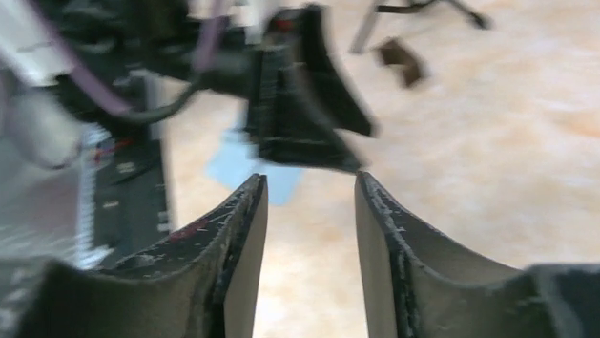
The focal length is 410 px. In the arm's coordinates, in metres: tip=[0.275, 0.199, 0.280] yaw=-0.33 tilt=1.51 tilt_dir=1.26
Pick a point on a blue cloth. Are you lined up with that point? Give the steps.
Blue cloth: pixel (236, 164)
Going straight down, the gripper lands at: (409, 325)
Error right in the image ≈ -0.192 m
Error up in the image ≈ 0.197 m
Image right, in the arm's axes = (cos(yaw), sin(yaw)) = (cos(-0.33), sin(-0.33)) = (0.946, -0.324)
Image up, in the arm's axes = (-sin(yaw), cos(yaw)) = (0.324, 0.946)
Move = error right × image right + error up × image up = -0.192 × (0.946, -0.324) + 0.197 × (0.324, 0.946) = (-0.118, 0.249) m
New position = tip + move = (0.275, 0.199) + (-0.118, 0.249) = (0.157, 0.448) m
Distance to move = √((-0.118)² + 0.249²) = 0.276 m
Lined up (within 0.02 m)? 0.276 ≥ 0.02, so no
